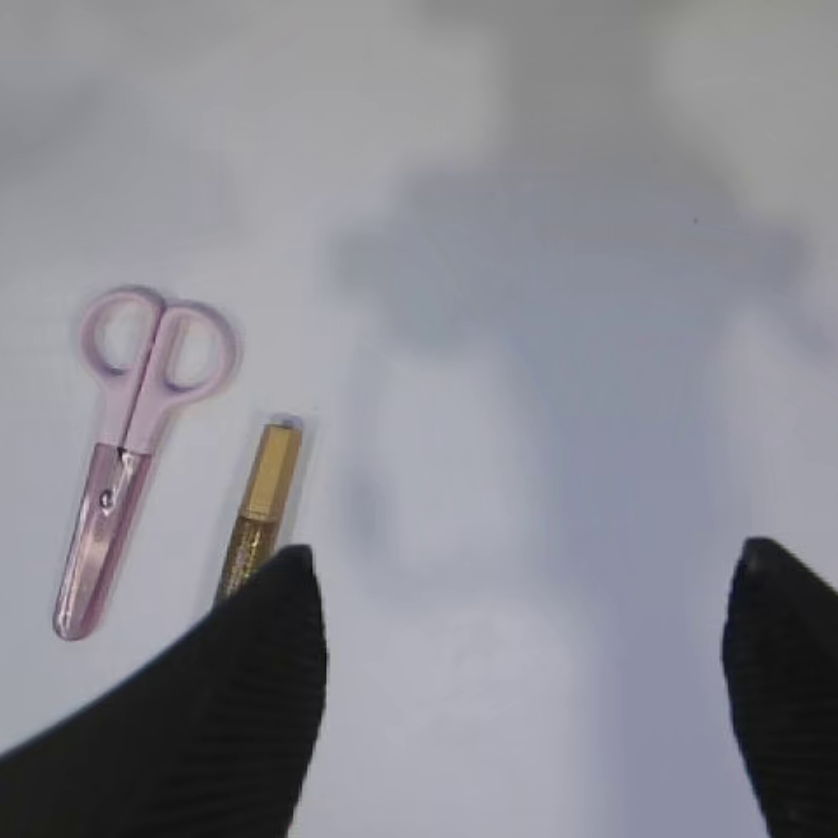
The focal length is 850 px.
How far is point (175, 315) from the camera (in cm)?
30.2
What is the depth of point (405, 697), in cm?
30.5
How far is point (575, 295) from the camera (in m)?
0.31
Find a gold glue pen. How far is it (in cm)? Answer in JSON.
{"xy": [255, 531], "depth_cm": 29.3}
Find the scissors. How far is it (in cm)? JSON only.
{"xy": [144, 393], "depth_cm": 30.0}
